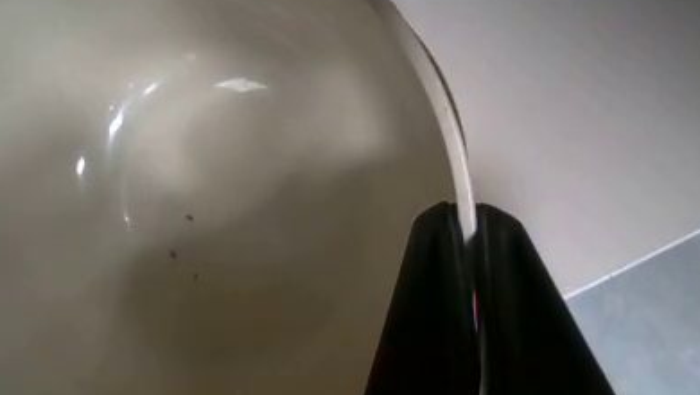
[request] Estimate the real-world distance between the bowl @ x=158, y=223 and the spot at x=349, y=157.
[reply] 68 mm
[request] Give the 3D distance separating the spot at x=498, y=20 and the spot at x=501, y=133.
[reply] 39 mm
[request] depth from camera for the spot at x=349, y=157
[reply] 183 mm
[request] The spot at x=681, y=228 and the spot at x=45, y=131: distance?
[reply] 197 mm
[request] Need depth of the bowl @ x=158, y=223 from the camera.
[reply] 201 mm
